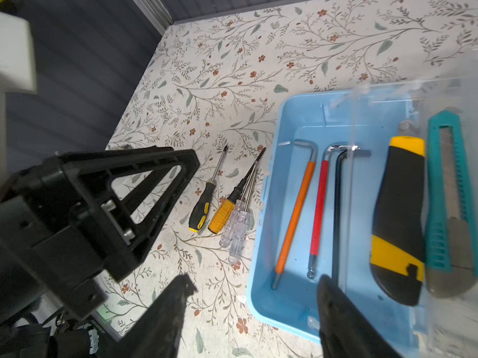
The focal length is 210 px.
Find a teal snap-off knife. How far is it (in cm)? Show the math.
Pixel: (452, 252)
Opposite edges: (453, 113), (453, 296)
Size in pixels = 296 - 113 = 183 px
Actual size ≈ 15.3 cm
Distance = focal length × actual size / size in pixels = 210 × 15.3 / 183 = 17.6 cm
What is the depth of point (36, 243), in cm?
8.8
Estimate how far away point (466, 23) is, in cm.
30.5
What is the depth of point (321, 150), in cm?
32.6
